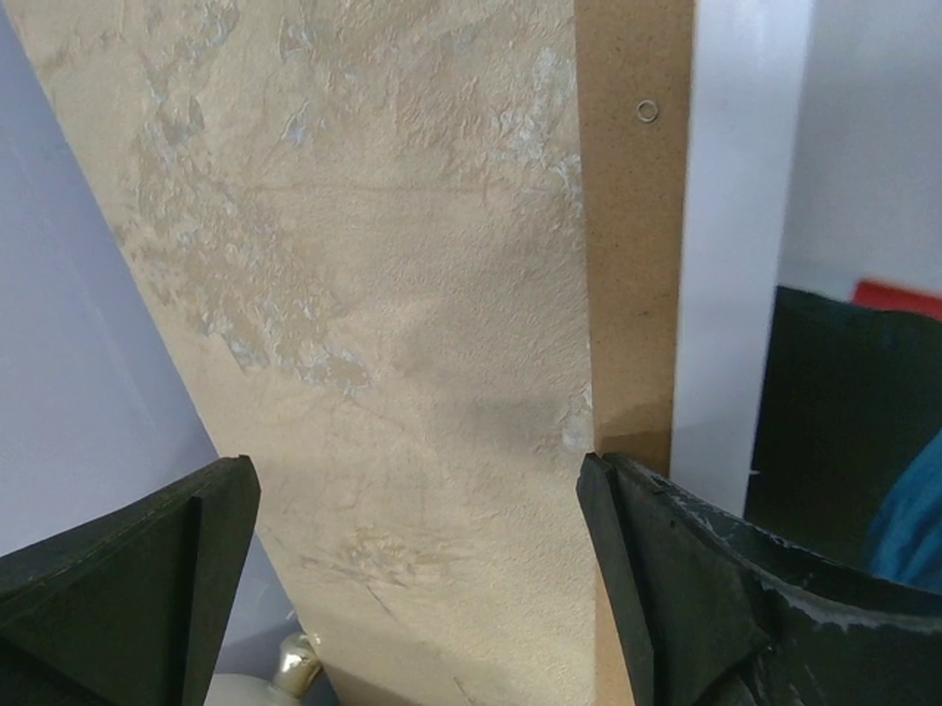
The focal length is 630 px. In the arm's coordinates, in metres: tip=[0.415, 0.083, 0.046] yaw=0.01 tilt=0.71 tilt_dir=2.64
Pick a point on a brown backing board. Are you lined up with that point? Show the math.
Brown backing board: pixel (633, 33)
Going straight down, the gripper lands at: (495, 410)
Error right in the image ≈ 0.028 m
Error up in the image ≈ 0.091 m
Image right, in the arm's axes = (cos(yaw), sin(yaw)) = (cos(0.01), sin(0.01)) = (1.000, 0.010)
Image up, in the arm's axes = (-sin(yaw), cos(yaw)) = (-0.010, 1.000)
Move = error right × image right + error up × image up = 0.028 × (1.000, 0.010) + 0.091 × (-0.010, 1.000) = (0.027, 0.091) m
New position = tip + move = (0.415, 0.083) + (0.027, 0.091) = (0.442, 0.174) m
Distance to move = √(0.027² + 0.091²) = 0.095 m
Lined up (within 0.02 m)? 0.095 ≥ 0.02, so no
